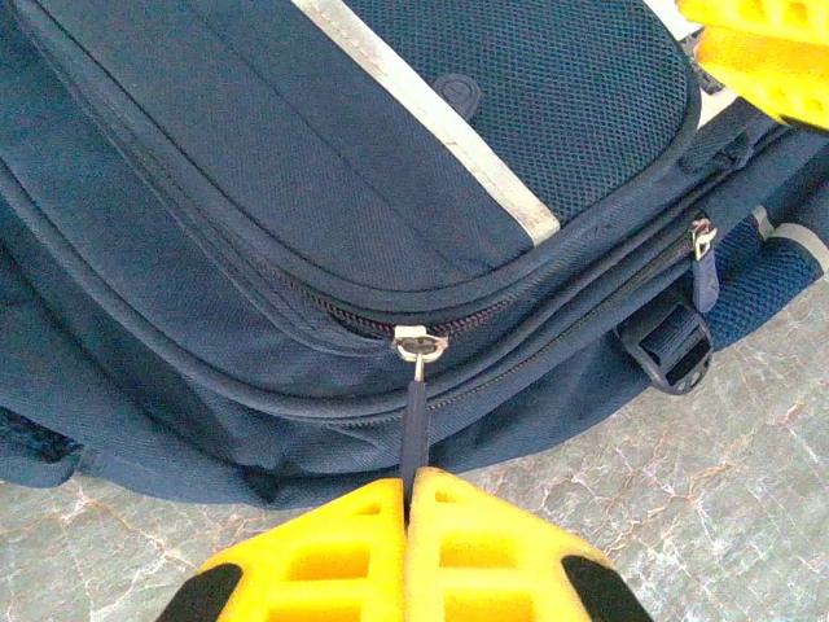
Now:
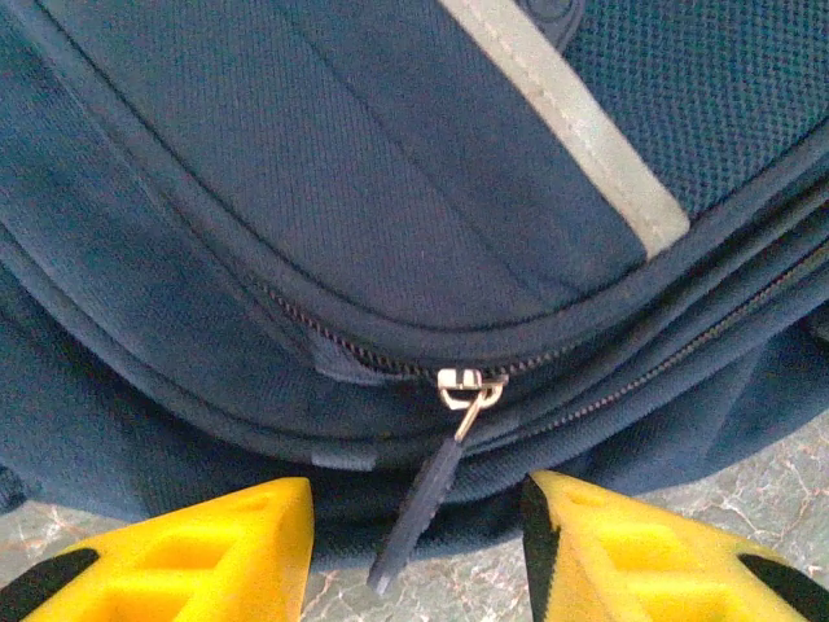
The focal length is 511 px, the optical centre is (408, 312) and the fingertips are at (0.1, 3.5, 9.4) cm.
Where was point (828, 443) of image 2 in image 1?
[643, 436]
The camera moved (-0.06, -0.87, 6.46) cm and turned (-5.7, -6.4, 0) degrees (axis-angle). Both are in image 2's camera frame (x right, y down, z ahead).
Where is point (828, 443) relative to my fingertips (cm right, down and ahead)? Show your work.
In image 1: (643, 436)
Lens distortion: small
Corrected for the turn = (643, 436) rotated by (5.7, 6.4, 0) degrees = (711, 389)
Disparity in x = 711 - 828 = -117 px
Pixels from centre = 711 - 408 = 303 px
Depth = (focal length * move right - pixels from centre * move ahead) / disparity = (511 * (-0.06) - 303 * 6.46) / (-117) = (-30.66 - 1957.38) / (-117) = -1988.04 / (-117) = 17.0 cm
Right of the camera ≈ 14.2 cm
Down from the camera ≈ 4.4 cm
From the fingertips = (right, down, depth) - fingertips = (14.2, 4.4, 17.0) - (0.1, 3.5, 9.4) = (14.1, 0.9, 7.6) cm
Between the fingers? no
